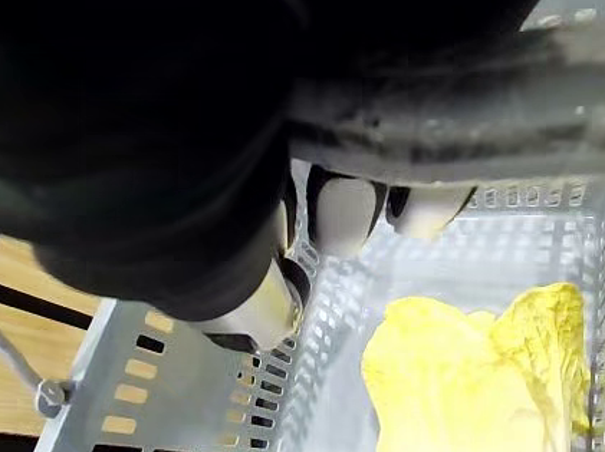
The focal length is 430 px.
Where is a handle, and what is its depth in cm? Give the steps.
Location: (528, 111)
Edge pixels: (508, 38), (515, 179)
Span in pixels = sqrt((515 - 508)**2 + (179 - 38)**2) = 141 px
Real span ~ 1.7 cm
Depth = focal length * real span / span in pixels = 430 * 1.7 / 141 = 5.2 cm
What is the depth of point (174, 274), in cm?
7.0
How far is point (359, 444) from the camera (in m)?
0.304
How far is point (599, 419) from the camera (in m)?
0.211
